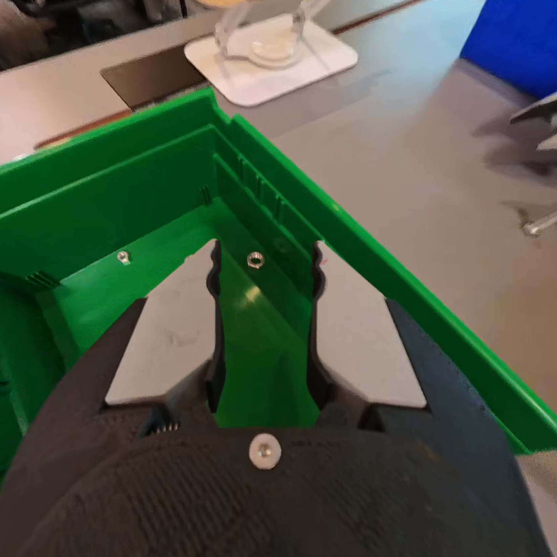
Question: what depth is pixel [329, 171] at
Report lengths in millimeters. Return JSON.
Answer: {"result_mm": 301}

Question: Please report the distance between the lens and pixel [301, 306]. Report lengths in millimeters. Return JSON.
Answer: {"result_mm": 233}

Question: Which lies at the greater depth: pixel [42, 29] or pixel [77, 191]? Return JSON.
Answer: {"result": "pixel [42, 29]"}

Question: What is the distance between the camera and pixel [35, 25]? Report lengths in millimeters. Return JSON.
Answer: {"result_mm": 1591}

